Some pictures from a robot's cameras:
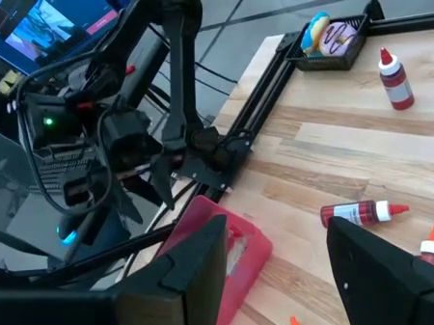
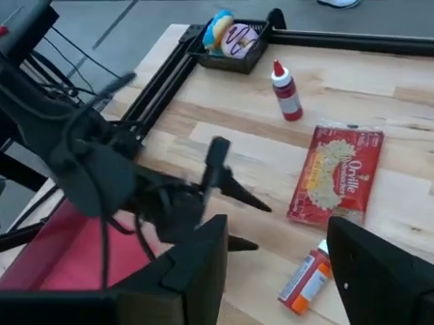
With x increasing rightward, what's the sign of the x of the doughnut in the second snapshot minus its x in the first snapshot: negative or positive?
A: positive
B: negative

B

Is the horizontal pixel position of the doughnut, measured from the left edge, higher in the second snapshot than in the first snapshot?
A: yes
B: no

B

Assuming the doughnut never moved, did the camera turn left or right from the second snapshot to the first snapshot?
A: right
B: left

B

